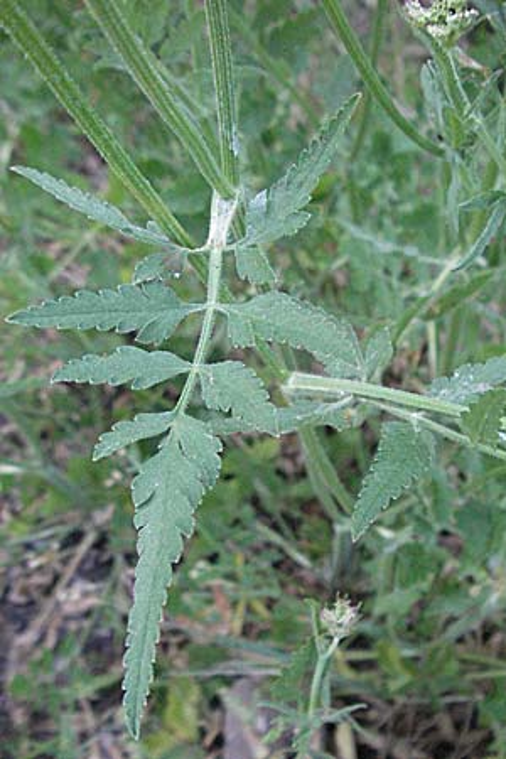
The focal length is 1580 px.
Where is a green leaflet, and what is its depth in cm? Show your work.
Pixel: (164, 542)
Opposite edges: (130, 731), (188, 417)
Size in pixels = sqrt((188 - 130)^2 + (731 - 417)^2) = 319 px
Real size ≈ 6.7 cm
Depth = focal length * real size / size in pixels = 1580 * 6.7 / 319 = 33.2 cm
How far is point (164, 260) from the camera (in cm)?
36.8
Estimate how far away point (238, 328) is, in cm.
35.1
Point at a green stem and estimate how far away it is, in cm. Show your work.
Pixel: (213, 292)
Opposite edges: (181, 414), (226, 201)
Size in pixels = sqrt((226 - 181)^2 + (414 - 201)^2) = 218 px
Real size ≈ 5.2 cm
Depth = focal length * real size / size in pixels = 1580 * 5.2 / 218 = 37.7 cm
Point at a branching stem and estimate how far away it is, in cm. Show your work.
Pixel: (370, 393)
Opposite edges: (289, 380), (466, 410)
Size in pixels = sqrt((466 - 289)^2 + (410 - 380)^2) = 180 px
Real size ≈ 4.4 cm
Depth = focal length * real size / size in pixels = 1580 * 4.4 / 180 = 38.6 cm
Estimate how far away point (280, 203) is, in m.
0.36
